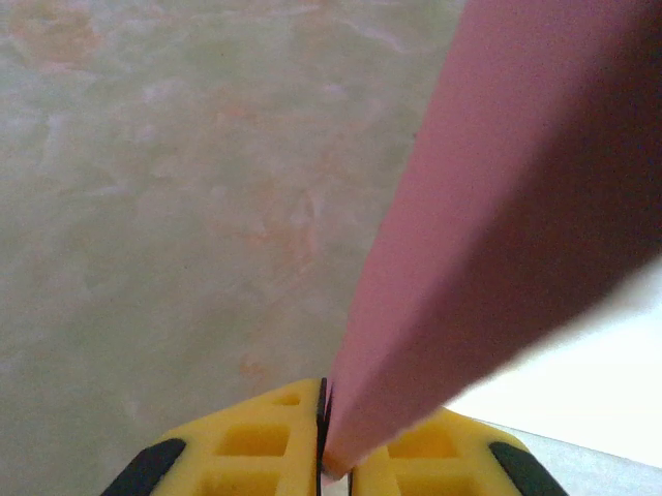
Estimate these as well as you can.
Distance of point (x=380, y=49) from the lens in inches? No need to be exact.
approx. 9 inches
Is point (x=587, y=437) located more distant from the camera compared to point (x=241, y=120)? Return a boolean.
false
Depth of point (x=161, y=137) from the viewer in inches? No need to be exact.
approx. 7 inches
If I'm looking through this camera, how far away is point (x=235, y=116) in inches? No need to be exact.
approx. 7 inches
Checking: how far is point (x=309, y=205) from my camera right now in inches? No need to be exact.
approx. 6 inches
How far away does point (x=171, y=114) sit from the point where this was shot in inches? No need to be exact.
approx. 7 inches
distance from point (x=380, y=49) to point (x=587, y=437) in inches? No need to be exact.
approx. 8 inches
